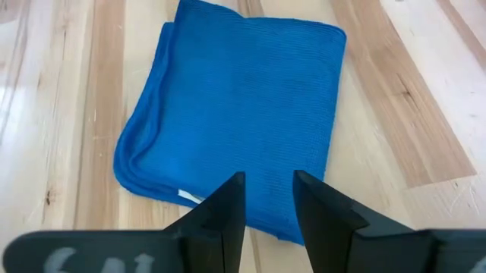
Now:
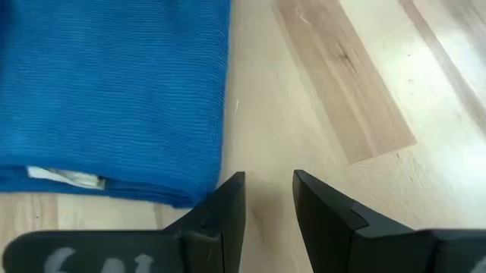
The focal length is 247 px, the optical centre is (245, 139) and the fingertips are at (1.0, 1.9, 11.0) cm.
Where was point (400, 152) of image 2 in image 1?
[459, 181]
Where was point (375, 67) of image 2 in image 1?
[437, 103]
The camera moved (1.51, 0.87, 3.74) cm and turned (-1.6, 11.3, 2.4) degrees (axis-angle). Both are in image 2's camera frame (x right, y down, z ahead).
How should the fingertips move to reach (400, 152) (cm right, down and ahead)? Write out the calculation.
Same point in image 1: (459, 181)
Lens distortion: small, but there's too little parallax to triangulate reliably
Estimated depth: about 12.1 cm
Right of the camera = (x - centre x) * depth / focal length = (400 - 245) * 12.1 / 247 = 7.6 cm
Down from the camera = (y - centre y) * depth / focal length = (152 - 139) * 12.1 / 247 = 0.6 cm
From the fingertips = (right, down, depth) - fingertips = (7.6, 0.6, 12.1) - (1.0, 1.9, 11.0) = (6.6, -1.3, 1.1) cm
Would the fingertips close on that exact spot? no
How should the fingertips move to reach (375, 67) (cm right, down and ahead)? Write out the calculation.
Same point in image 1: (437, 103)
Lens distortion: small
Without the rotation = (437, 103) rotated by (1.6, -11.3, -2.4) degrees = (368, 94)
Parallax in y = 94 - 67 = 27 px
Pixels from centre = 94 - 139 = -45 px
Depth = (focal length * move down - pixels from centre * move ahead) / parallax = (247 * 0.87 - (-45) * 3.74) / 27 = (214.89 - (-168.3)) / 27 = 383.19 / 27 = 14.2 cm
Right of the camera = (x - centre x) * depth / focal length = (375 - 245) * 14.2 / 247 = 7.5 cm
Down from the camera = (y - centre y) * depth / focal length = (67 - 139) * 14.2 / 247 = -4.1 cm
From the fingertips = (right, down, depth) - fingertips = (7.5, -4.1, 14.2) - (1.0, 1.9, 11.0) = (6.5, -6.0, 3.2) cm
Would the fingertips close on that exact spot? no
